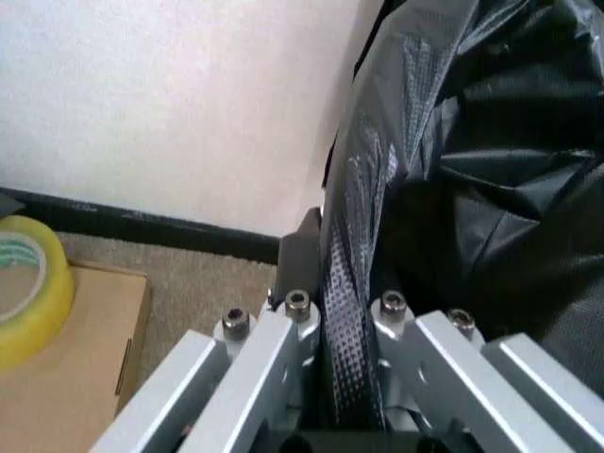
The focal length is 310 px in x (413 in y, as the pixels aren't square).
The spot at (339,364) is less than 12 cm from camera, true? True or false? -> True.
Tell me how far into the scene the spot at (307,105) sits, measured from the camera. [centimetres] Tell me briefly. -> Maybe 37.8 cm.
Is the spot at (274,327) more distant from the camera than 20 cm? True or false? -> False.
Which one is more distant from the lens: the spot at (22,260) or the spot at (240,396)? Tell me briefly. -> the spot at (22,260)
